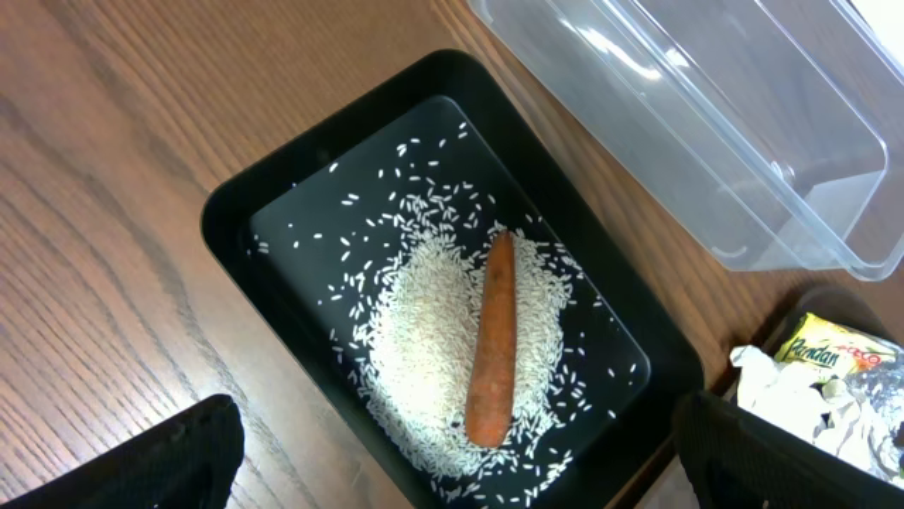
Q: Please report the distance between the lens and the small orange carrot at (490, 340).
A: approx. 27.2 cm
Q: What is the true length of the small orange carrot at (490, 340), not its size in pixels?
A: approx. 13.1 cm
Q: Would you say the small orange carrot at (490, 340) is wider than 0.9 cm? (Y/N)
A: Y
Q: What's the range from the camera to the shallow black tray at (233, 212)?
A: approx. 25.7 cm
